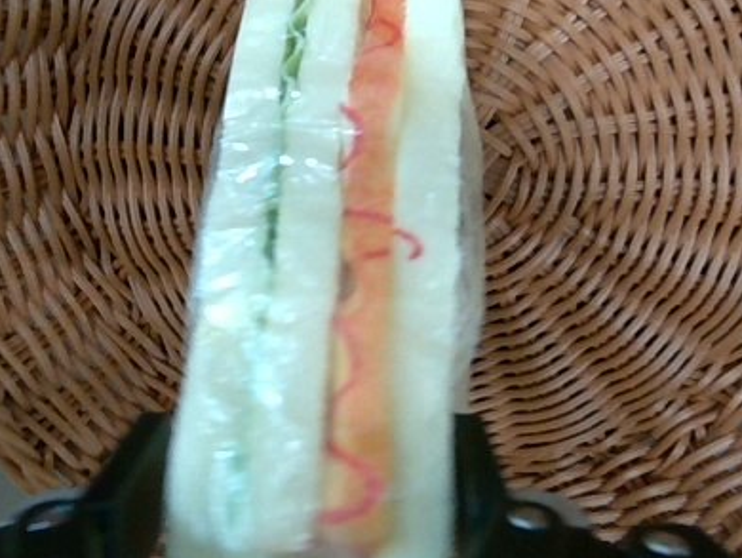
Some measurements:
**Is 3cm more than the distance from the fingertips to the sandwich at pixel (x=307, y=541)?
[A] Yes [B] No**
[B] No

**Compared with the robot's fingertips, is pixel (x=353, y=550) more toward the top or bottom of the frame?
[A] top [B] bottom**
[B] bottom

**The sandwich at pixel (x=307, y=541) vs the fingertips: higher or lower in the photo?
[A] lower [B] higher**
[A] lower

